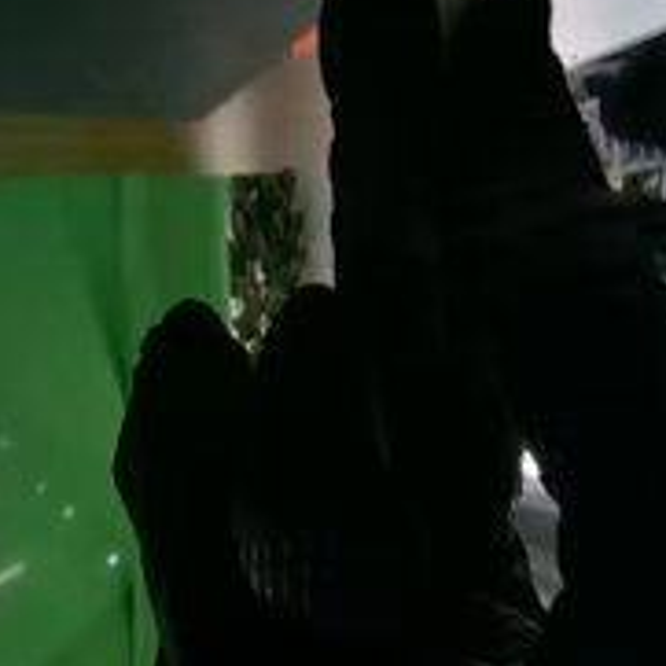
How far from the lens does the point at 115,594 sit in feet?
4.010

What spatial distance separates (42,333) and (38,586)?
373mm

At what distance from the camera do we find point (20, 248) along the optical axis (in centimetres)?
107.0

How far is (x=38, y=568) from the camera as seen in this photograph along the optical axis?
109.0 centimetres

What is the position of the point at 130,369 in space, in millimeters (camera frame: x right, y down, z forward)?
(-596, 62, 1241)

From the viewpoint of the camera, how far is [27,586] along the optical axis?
1.075m

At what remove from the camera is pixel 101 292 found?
1197 millimetres

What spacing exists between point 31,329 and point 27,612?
411mm

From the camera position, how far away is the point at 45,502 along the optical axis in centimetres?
109.9

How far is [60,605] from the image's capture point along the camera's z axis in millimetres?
1126

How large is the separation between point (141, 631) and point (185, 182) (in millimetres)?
791

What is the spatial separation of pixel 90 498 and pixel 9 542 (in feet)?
0.596

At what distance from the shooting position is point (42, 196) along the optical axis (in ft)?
3.636

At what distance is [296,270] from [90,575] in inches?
79.13

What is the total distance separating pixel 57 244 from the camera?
3.700ft

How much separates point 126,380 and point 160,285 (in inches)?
7.38

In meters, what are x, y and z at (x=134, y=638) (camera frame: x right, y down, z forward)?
(-0.596, 0.516, 1.248)

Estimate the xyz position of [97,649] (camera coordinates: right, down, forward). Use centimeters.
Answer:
(-67.3, 51.0, 119.0)
